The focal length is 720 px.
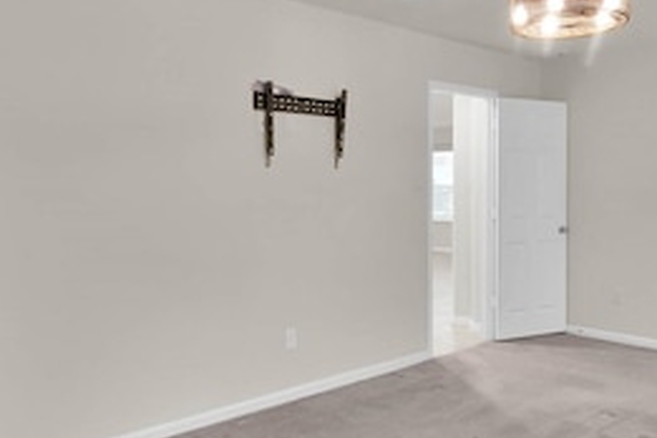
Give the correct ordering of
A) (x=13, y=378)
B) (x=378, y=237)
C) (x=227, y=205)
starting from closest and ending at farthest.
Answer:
1. (x=13, y=378)
2. (x=227, y=205)
3. (x=378, y=237)

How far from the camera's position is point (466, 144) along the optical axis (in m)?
6.72

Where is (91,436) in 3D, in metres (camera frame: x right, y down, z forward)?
(-1.15, 1.07, 3.77)

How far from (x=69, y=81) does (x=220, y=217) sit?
1.11m

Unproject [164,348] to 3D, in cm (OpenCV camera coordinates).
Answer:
(-86, 69, 403)

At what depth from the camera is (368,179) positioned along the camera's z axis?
16.5 ft

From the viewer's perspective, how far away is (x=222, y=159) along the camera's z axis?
424 cm

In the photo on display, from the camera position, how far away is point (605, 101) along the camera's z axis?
6.03 meters

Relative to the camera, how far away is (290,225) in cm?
460

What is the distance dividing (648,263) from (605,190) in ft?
2.39

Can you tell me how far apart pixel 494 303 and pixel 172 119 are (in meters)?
3.30

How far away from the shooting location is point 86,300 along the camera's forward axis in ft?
12.2

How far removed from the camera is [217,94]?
420 centimetres

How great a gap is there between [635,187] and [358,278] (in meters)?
2.61

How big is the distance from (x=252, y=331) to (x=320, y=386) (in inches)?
26.9

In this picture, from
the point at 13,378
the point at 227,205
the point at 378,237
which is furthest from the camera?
the point at 378,237

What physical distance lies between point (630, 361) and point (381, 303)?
6.54 feet

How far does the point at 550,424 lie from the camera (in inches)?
159

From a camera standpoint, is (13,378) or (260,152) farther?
(260,152)

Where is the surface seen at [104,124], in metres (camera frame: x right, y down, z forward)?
(-1.10, -0.48, 3.75)

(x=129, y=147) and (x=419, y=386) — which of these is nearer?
(x=129, y=147)

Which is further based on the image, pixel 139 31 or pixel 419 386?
pixel 419 386

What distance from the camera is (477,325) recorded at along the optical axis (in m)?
6.69
